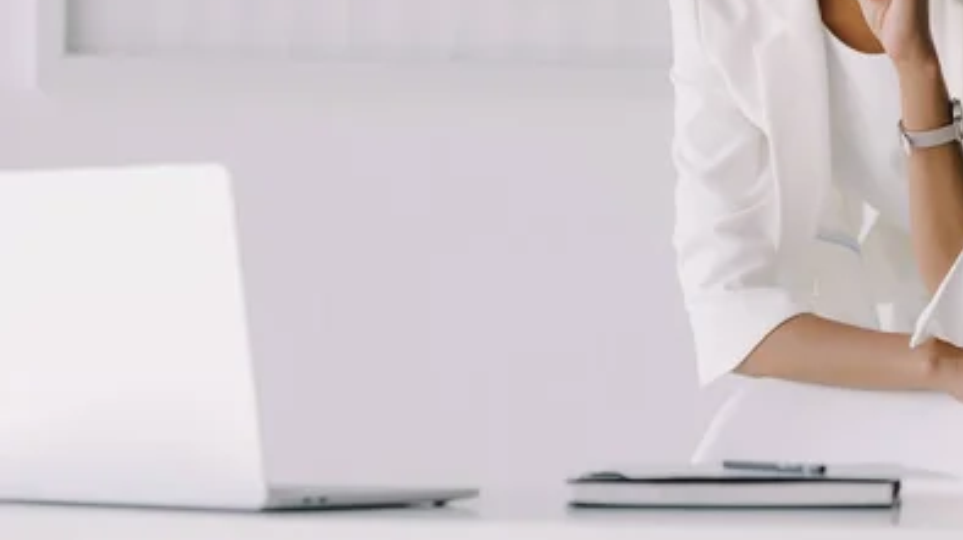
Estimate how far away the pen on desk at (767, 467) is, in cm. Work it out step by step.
Edges: (720, 465), (826, 471)
True size ≈ 6.7 cm
Size in the image = sqrt((826 - 720)^2 + (471 - 465)^2) = 106 px
Focal length ≈ 3920 px
Distance from the camera = focal length * true size / size in the image = 3920 * 6.7 / 106 = 247.8 cm
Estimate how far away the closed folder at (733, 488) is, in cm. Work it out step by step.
Edges: (566, 486), (901, 486)
True size ≈ 20.6 cm
Size in the image = 901 - 566 = 335 px
Distance from the camera = focal length * true size / size in the image = 3920 * 20.6 / 335 = 241.1 cm
